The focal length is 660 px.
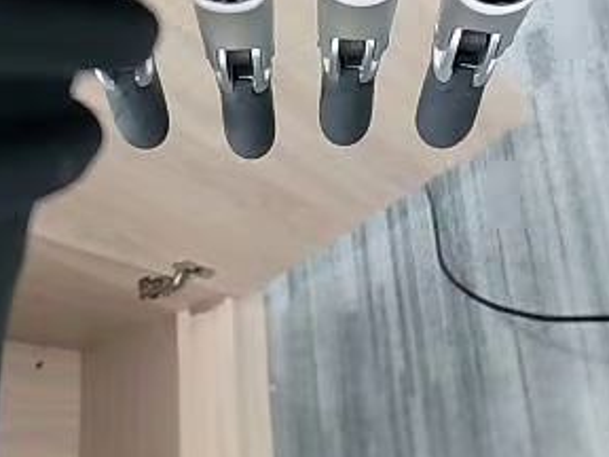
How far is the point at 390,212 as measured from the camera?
2.834 ft

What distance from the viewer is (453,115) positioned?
0.576 ft

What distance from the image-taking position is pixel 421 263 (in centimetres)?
81.5

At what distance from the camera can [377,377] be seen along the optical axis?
80.2cm

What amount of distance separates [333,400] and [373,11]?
28.67 inches

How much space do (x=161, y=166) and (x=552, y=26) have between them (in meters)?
0.464

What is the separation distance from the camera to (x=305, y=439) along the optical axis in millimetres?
835

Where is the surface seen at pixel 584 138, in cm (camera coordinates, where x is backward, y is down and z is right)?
(-74.6, -8.8, 28.4)

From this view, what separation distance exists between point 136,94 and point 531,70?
721mm

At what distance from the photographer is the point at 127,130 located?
175 mm

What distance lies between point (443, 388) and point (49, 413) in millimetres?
548

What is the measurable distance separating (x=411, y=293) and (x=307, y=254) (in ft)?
0.467

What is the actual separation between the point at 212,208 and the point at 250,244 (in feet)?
0.327

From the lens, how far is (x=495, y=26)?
0.147 meters

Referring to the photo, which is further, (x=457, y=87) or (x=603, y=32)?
(x=603, y=32)

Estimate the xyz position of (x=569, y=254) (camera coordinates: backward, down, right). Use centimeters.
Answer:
(-71.8, 3.0, 26.4)

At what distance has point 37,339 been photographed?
89.8 cm

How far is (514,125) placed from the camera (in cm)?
76.6

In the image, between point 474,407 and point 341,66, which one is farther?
point 474,407

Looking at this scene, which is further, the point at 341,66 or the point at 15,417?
the point at 15,417

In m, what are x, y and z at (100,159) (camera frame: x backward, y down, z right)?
(-0.617, -0.064, -0.191)
